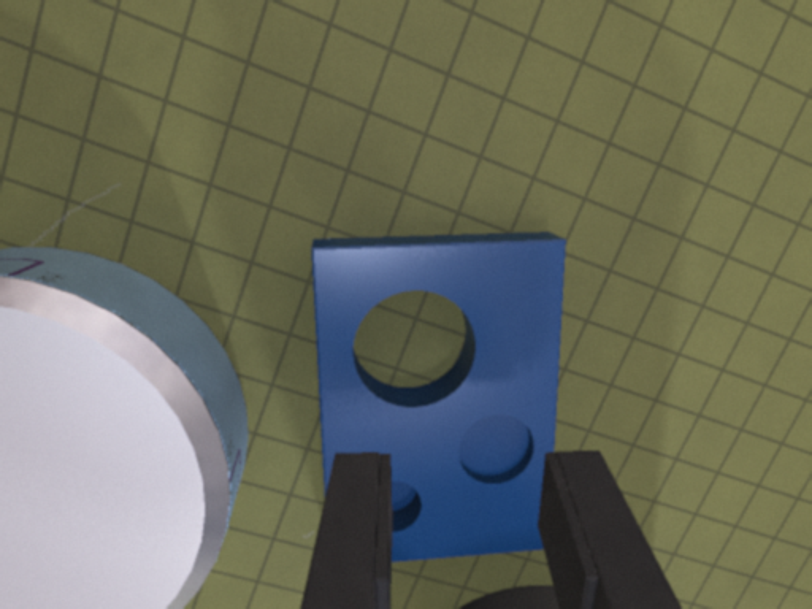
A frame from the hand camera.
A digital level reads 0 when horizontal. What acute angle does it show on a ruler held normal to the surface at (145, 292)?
0 deg.
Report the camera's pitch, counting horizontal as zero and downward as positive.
74 deg.
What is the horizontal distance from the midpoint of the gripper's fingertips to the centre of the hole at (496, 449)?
0.8 inches.
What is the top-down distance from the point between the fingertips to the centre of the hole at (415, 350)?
0.5 inches.
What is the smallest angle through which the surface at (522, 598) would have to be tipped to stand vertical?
2 deg.
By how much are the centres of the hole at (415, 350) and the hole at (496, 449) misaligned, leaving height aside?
1.3 inches.
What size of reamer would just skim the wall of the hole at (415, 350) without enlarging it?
1.1 inches.
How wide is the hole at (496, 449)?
0.7 inches.
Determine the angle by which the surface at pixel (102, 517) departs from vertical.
90 deg.
